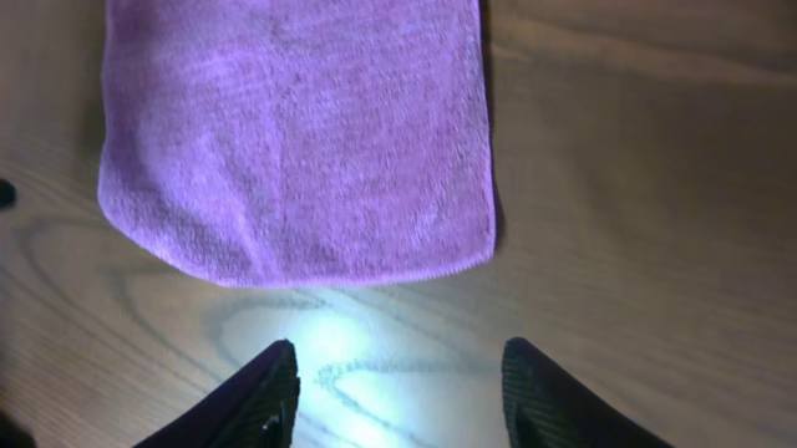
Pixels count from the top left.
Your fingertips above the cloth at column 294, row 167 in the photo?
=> no
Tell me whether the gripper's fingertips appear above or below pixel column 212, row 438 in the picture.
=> above
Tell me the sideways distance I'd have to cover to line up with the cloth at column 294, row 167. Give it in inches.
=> left 3 in
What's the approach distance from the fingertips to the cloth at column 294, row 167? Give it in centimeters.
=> 20 cm
